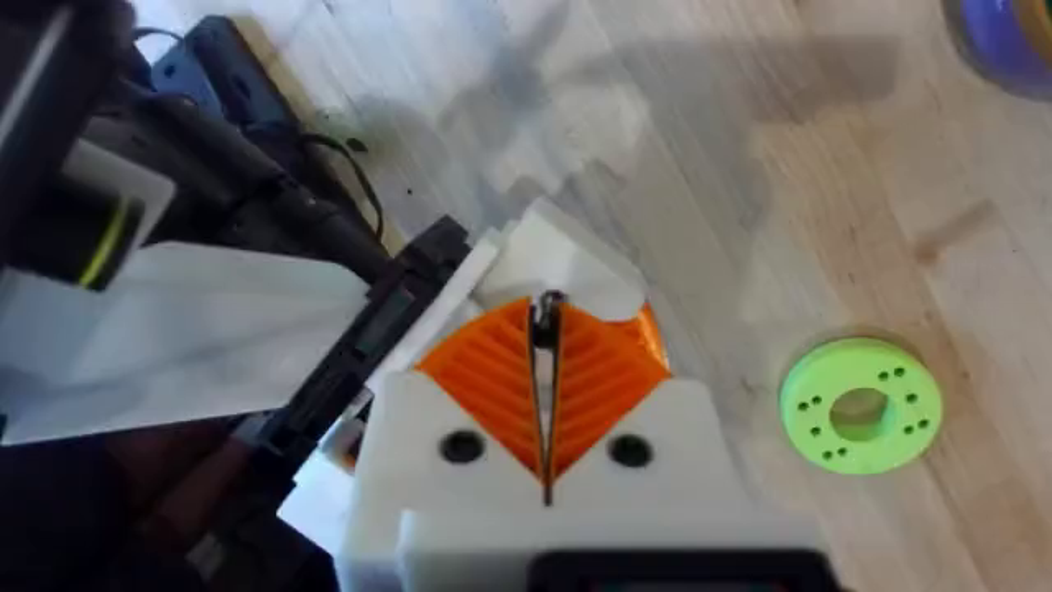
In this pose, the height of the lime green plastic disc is 2 cm.
